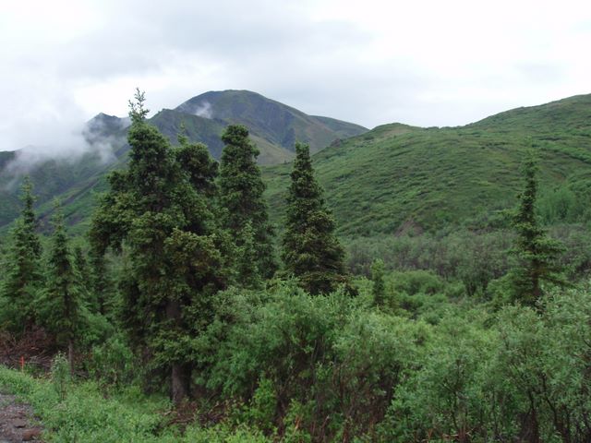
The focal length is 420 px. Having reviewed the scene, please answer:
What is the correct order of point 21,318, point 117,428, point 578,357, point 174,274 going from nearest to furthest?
point 578,357
point 117,428
point 174,274
point 21,318

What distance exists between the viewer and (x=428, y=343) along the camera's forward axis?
40.5ft

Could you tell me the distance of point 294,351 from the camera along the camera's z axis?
1173 centimetres

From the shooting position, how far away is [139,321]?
16641 mm

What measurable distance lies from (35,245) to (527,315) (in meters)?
35.2

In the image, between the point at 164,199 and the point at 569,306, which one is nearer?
the point at 569,306

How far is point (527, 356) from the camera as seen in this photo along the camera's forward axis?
793cm

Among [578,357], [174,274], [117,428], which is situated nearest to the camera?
[578,357]

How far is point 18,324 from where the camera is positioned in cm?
2797

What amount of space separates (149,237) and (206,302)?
3034mm

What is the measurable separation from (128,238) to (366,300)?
8.62m

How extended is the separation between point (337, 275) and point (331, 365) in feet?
29.1

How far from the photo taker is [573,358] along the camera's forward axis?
6793 mm

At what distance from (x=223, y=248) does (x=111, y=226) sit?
4.13 metres

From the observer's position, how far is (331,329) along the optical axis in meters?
11.4

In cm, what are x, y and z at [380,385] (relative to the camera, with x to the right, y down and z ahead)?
(219, 421, 1088)

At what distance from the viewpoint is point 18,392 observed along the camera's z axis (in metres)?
13.2

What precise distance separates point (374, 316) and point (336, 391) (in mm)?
2152

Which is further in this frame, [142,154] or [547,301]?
[142,154]

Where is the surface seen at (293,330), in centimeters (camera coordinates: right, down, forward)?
(-6, 297, 1152)

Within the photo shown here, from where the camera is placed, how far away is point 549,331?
7.66 metres

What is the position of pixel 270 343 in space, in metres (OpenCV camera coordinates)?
(-0.70, 3.38, 11.71)

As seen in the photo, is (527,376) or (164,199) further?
(164,199)
